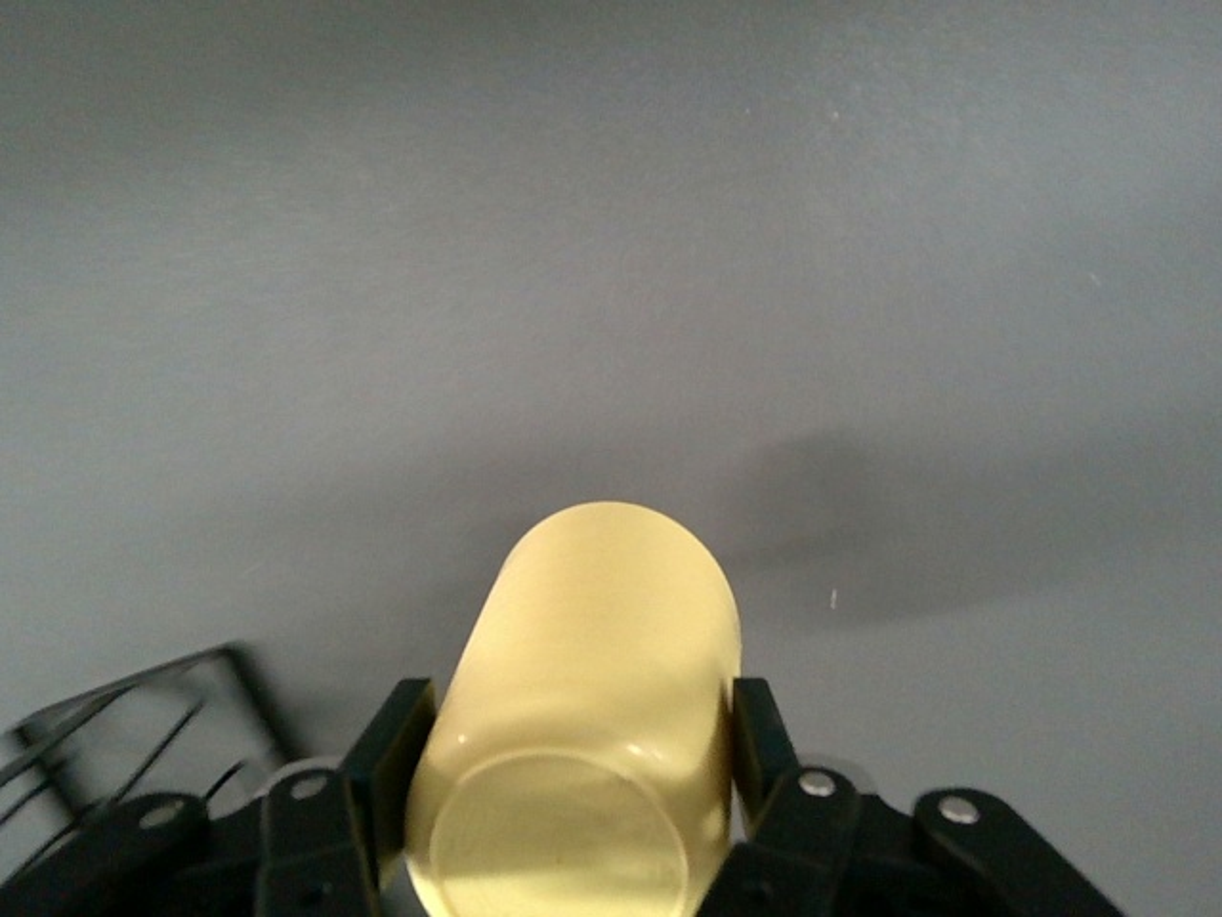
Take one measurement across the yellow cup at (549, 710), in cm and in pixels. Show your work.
Actual size ≈ 5.3 cm
Edge pixels: (444, 702), (726, 724)
Size in pixels = √((726 - 444)² + (724 - 702)²) = 283 px
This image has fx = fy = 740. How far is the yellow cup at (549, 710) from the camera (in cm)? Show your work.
Depth = focal length × actual size / size in pixels = 740 × 5.3 / 283 = 13.9 cm
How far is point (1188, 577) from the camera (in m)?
0.286
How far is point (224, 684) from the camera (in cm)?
35.1
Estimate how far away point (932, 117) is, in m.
0.252
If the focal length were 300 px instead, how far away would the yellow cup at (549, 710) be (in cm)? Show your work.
Depth = focal length × actual size / size in pixels = 300 × 5.3 / 283 = 5.6 cm
